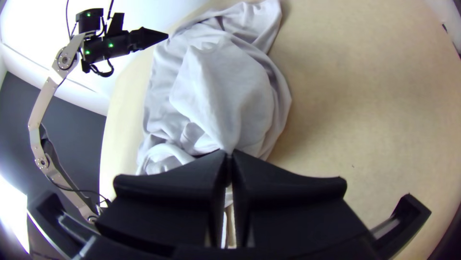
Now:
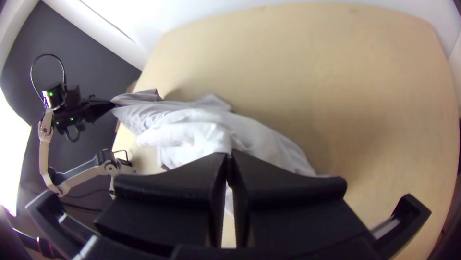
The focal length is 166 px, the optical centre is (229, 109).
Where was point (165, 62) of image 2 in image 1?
[118, 103]
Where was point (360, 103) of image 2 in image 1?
[302, 60]
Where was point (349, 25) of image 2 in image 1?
out of view
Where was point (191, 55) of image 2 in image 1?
[134, 87]
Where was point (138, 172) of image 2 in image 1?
hidden
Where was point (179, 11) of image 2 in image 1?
hidden
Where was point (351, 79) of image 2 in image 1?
[282, 38]
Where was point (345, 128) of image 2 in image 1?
[290, 99]
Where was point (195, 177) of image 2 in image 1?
on the gripper
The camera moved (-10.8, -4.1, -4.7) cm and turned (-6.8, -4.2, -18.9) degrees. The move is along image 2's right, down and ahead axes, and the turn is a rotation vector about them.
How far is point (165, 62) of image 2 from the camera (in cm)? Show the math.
In image 1: (118, 103)
Lens distortion: too large to triangulate
Depth: about 65.4 cm
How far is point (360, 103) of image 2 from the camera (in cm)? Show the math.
In image 1: (302, 60)
Lens distortion: too large to triangulate
Depth: about 23.6 cm
